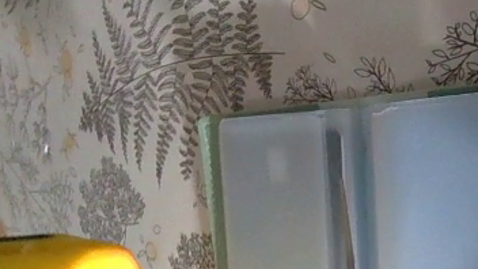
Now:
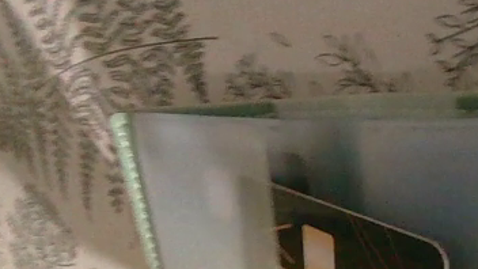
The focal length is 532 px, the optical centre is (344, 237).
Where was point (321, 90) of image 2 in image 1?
[354, 92]
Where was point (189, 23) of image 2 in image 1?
[263, 42]
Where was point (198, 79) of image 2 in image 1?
[266, 81]
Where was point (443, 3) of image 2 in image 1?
[437, 42]
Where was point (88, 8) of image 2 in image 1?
[182, 25]
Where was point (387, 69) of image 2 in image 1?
[399, 81]
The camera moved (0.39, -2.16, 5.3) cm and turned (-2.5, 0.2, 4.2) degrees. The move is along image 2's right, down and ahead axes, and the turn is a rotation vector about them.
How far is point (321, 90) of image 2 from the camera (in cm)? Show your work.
Same point in image 1: (354, 92)
Lens distortion: small
With the camera's turn undone = (354, 92) rotated by (2.5, -0.2, -4.2) degrees = (341, 66)
Disparity in y = 66 − 90 = -24 px
Pixels from centre = 66 − 237 = -171 px
Depth = (focal length × move down − pixels from centre × move ahead) / disparity = (532 × (-2.16) − (-171) × 5.3) / (-24) = (-1149.12 − (-906.3)) / (-24) = -242.82 / (-24) = 10.1 cm
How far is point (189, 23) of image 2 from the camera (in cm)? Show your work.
Same point in image 1: (263, 42)
Lens distortion: small
With the camera's turn undone = (263, 42) rotated by (2.5, -0.2, -4.2) degrees = (245, 22)
Disparity in x = 245 − 189 = 56 px
Pixels from centre = 245 − 344 = -99 px
Depth = (focal length × move right − pixels from centre × move ahead) / disparity = (532 × 0.39 − (-99) × 5.3) / 56 = (207.48 − (-524.7)) / 56 = 732.18 / 56 = 13.1 cm
